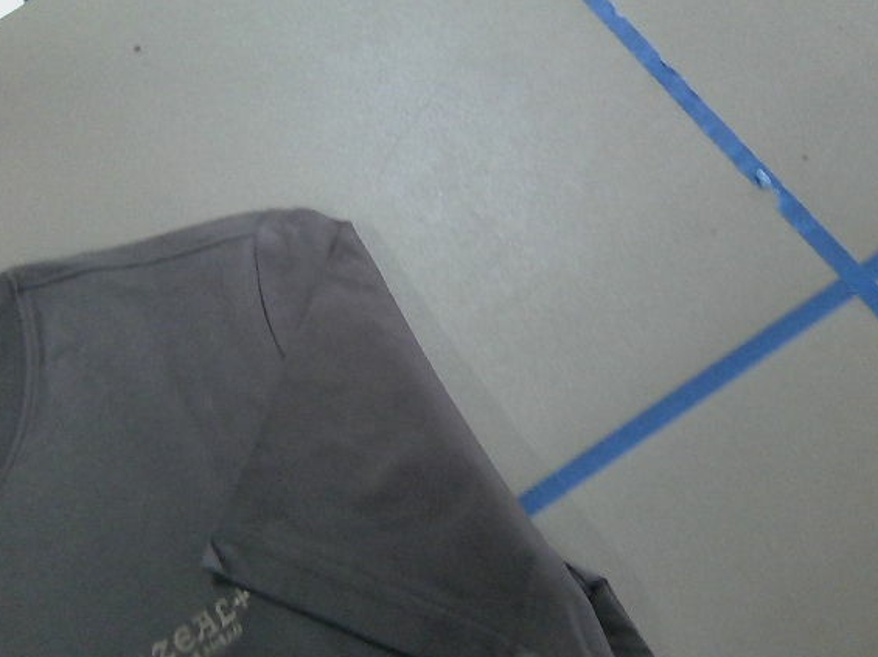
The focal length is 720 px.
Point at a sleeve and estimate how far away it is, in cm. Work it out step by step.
Position in the image: (372, 519)
Opposite edges: (251, 588), (478, 444)
Size in the image = sqrt((478 - 251)**2 + (588 - 444)**2) = 269 px
Physical size ~ 11.2 cm
Depth = focal length * physical size / size in the image = 720 * 11.2 / 269 = 30.0 cm
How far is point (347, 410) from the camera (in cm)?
31.3
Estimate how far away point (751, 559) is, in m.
0.278
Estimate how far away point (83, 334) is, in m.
0.348
